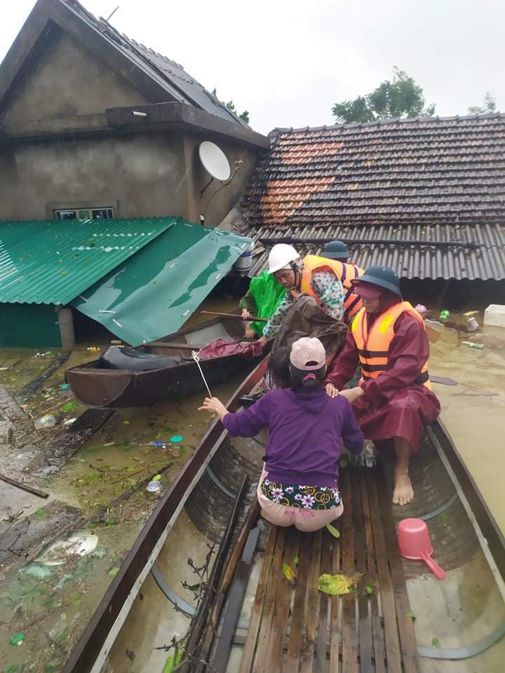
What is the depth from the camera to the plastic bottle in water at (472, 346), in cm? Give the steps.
Edge pixels: (461, 342), (484, 347)
Physical size across the view ~ 39.7 cm
Size in pixels = sqrt((484 - 461)**2 + (347 - 342)**2) = 24 px
Focal length ~ 440 px
Distance = focal length * physical size / size in pixels = 440 * 39.7 / 24 = 727.8 cm
